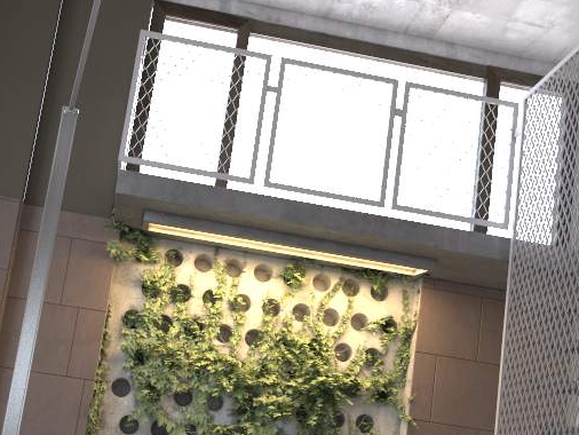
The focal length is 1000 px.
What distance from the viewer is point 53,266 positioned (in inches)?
283

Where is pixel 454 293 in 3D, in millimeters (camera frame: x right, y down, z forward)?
(1255, 583, 7629)

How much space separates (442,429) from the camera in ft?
24.1

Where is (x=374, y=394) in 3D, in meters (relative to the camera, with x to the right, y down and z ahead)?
(0.64, 1.34, 7.50)

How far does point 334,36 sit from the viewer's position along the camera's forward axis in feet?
27.0

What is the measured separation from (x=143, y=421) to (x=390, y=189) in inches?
104

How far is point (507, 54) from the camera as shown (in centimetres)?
845

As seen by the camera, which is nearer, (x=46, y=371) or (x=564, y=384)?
(x=564, y=384)

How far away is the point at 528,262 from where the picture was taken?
6463 millimetres

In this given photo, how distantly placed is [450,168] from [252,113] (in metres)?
1.64

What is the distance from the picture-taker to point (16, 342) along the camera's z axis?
7.01 meters

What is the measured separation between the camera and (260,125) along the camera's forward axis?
6.82 m

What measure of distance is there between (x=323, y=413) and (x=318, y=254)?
1163 mm

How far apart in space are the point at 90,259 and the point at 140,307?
505 mm

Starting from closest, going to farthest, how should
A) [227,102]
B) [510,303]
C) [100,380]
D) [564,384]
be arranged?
[564,384], [510,303], [100,380], [227,102]

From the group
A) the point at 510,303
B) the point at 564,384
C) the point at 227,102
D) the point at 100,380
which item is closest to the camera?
the point at 564,384

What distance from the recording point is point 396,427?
7457 mm

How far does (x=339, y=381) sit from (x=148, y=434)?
1.45 meters

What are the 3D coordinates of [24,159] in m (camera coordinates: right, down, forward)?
(-1.91, -0.41, 7.25)

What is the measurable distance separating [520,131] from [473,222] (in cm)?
72

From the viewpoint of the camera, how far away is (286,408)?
7.18 metres

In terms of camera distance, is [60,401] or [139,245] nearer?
[60,401]
